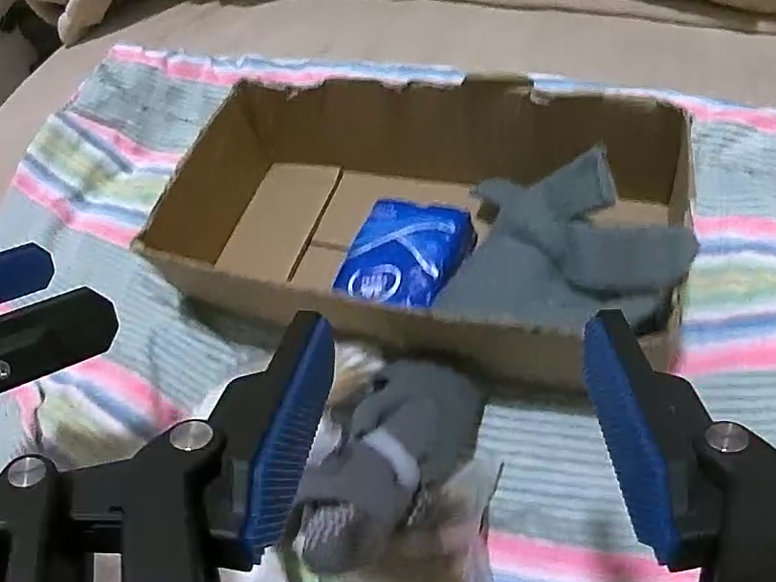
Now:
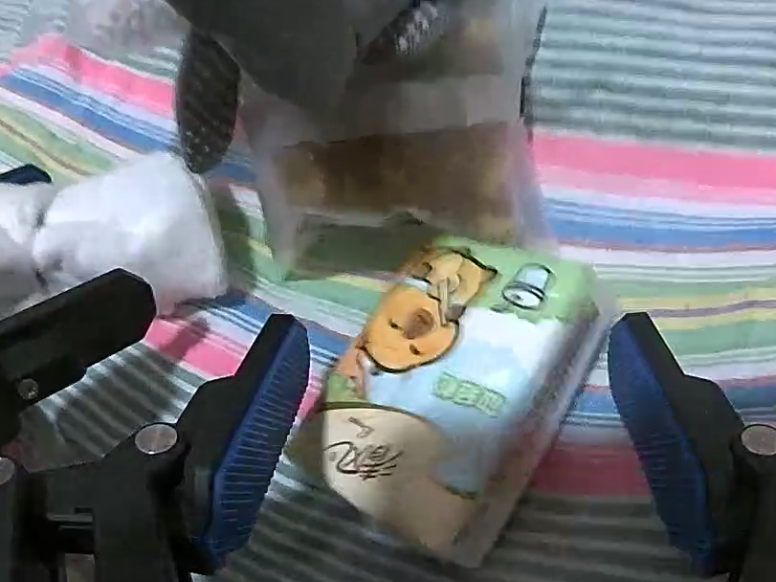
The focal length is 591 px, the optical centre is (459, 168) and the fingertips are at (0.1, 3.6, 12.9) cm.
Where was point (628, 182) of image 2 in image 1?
[543, 565]
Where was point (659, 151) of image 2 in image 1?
[566, 550]
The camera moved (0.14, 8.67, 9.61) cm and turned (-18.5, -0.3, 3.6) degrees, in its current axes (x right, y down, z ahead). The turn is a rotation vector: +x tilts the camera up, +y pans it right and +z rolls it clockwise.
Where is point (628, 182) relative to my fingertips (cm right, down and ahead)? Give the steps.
In image 1: (543, 565)
Lens distortion: too large to triangulate
Depth by eye ≈ 14.5 cm
Right of the camera ≈ 4.3 cm
Down from the camera ≈ 0.4 cm
From the fingertips = (right, down, depth) − fingertips = (4.3, 0.4, 14.5) − (0.1, 3.6, 12.9) = (4.2, -3.2, 1.6) cm
Between the fingers? no
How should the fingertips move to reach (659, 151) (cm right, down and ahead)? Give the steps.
In image 1: (566, 550)
Lens distortion: too large to triangulate
Depth by eye ≈ 14.4 cm
Right of the camera ≈ 5.1 cm
Down from the camera ≈ -0.4 cm
From the fingertips = (right, down, depth) − fingertips = (5.1, -0.4, 14.4) − (0.1, 3.6, 12.9) = (5.0, -4.0, 1.5) cm
Between the fingers? no
